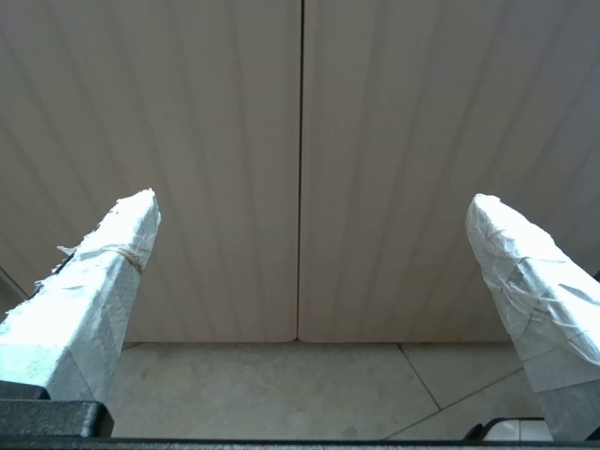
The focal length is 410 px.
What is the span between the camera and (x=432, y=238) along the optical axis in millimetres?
529

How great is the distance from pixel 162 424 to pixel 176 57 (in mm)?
628

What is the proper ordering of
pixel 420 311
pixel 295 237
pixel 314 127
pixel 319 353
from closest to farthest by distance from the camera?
pixel 314 127 < pixel 295 237 < pixel 420 311 < pixel 319 353

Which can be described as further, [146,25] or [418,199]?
[418,199]

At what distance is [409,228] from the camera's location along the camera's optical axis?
51.2 centimetres

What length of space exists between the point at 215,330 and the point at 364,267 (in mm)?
311

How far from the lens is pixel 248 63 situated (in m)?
0.341

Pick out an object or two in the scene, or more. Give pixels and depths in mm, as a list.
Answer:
- tiled floor (267, 387): 753 mm

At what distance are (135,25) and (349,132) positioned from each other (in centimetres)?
20.6

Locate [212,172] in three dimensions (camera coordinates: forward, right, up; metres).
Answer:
(0.432, -0.094, 0.055)

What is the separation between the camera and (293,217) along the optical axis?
490mm

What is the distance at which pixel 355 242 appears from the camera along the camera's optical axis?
530mm

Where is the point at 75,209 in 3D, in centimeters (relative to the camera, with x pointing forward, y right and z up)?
(47.3, -26.7, 1.9)

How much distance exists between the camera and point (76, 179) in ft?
1.434

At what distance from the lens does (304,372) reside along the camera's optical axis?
774mm

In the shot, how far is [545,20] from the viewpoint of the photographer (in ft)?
1.064

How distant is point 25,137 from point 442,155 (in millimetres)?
420

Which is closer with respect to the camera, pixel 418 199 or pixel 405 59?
pixel 405 59
